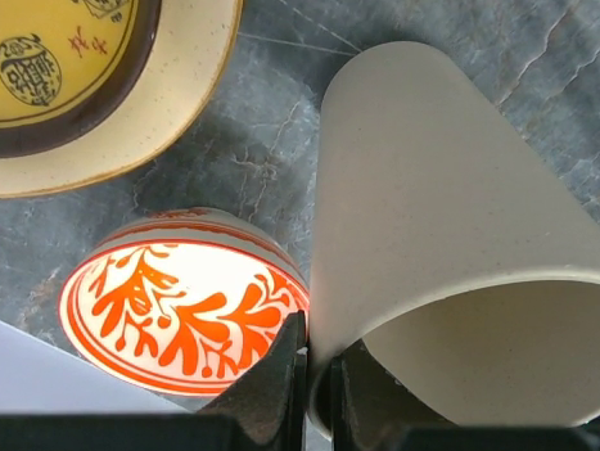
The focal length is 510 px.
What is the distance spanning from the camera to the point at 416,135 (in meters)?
0.13

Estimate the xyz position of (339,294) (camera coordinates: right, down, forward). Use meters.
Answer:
(0.009, 0.015, 0.108)

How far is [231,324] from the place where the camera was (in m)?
0.28

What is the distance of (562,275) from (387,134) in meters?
0.07

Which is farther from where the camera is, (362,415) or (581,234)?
(581,234)

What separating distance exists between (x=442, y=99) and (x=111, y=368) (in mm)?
200

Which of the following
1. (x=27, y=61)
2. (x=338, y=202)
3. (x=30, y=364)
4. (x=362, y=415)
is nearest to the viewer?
(x=362, y=415)

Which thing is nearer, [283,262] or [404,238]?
[404,238]

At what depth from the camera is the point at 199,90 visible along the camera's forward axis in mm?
174

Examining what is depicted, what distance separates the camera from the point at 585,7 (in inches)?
7.51

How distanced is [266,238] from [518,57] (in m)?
0.13

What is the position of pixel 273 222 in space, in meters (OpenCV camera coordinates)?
(-0.014, -0.001, 0.264)

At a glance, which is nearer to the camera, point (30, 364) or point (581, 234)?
point (581, 234)

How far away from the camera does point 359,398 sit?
8.0 centimetres

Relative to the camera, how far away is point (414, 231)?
10.5 cm

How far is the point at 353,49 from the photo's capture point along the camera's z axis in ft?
0.67

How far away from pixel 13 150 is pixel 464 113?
15.6cm

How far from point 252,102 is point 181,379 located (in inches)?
5.85

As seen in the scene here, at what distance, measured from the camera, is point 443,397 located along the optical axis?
0.487 feet

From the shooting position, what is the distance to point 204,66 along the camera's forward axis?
16.9cm

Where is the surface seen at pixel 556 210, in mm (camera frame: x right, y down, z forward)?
(55, -3, 105)

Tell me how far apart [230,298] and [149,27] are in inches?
6.01

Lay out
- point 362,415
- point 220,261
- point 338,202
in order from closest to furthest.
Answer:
point 362,415 < point 338,202 < point 220,261
